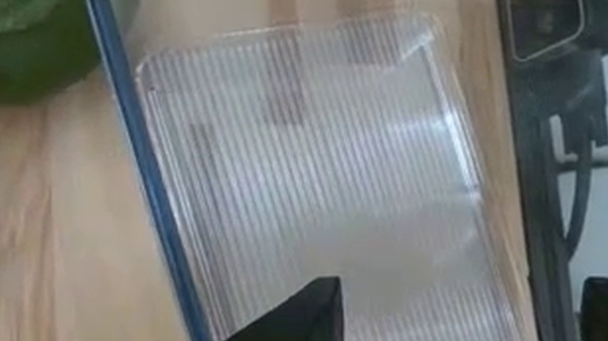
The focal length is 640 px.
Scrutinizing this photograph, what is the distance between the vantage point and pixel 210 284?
234mm

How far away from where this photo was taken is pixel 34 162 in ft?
0.742

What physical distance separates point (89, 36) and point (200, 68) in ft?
0.182

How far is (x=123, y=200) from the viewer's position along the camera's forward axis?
23.2cm

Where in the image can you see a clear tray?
(322, 213)

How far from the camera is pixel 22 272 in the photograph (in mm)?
219

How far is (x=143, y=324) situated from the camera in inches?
8.90

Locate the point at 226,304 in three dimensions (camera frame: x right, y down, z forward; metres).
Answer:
(-0.027, 0.048, 0.234)

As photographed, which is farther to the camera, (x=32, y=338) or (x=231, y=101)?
(x=231, y=101)

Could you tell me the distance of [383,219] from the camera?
0.256 meters

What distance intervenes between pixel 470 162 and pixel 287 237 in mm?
88

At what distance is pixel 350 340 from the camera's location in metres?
0.243

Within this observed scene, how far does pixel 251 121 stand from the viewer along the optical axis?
0.249m

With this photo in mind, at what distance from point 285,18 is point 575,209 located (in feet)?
0.494

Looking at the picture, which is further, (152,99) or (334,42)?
(334,42)

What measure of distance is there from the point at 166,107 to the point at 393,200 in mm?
93

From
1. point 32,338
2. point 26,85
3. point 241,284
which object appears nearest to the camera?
point 26,85

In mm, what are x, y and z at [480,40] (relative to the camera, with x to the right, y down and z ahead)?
(81, -59, 285)
